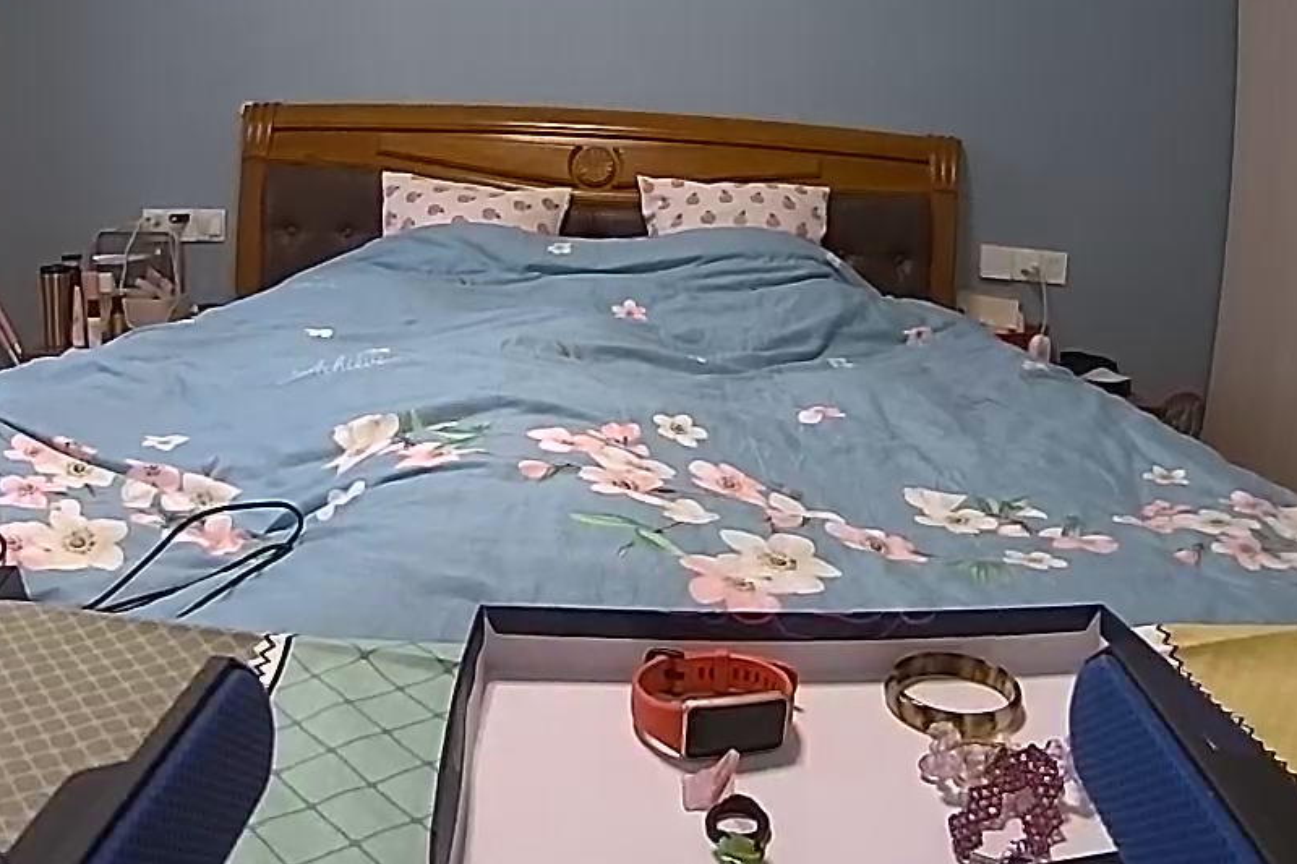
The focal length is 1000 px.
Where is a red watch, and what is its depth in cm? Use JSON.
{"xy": [699, 705], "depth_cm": 36.3}
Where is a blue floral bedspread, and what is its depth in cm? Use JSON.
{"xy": [482, 412], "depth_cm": 101.1}
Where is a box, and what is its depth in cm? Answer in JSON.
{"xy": [563, 830], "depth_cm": 31.8}
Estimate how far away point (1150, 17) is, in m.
2.444
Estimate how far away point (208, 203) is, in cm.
245.2
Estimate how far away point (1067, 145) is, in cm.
251.1
